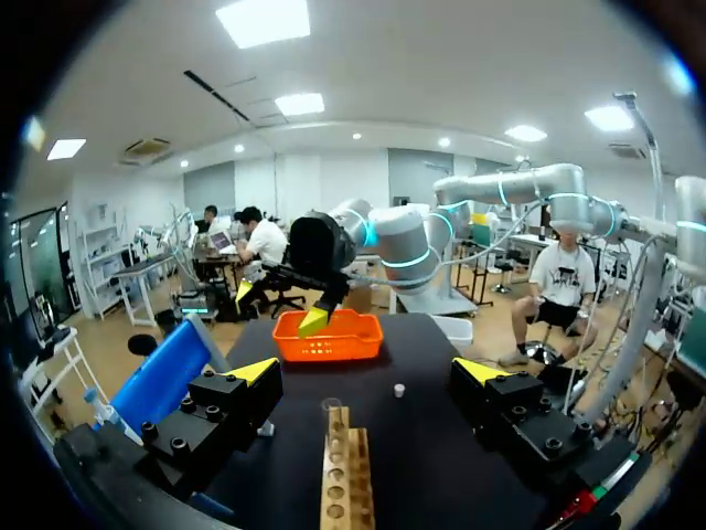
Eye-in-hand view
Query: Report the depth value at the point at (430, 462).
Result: 0.304 m
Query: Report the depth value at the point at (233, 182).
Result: 4.761 m
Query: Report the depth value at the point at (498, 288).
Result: 3.104 m
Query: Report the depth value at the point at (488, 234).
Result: 2.399 m
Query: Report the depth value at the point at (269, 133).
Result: 3.222 m
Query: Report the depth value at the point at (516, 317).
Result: 1.484 m
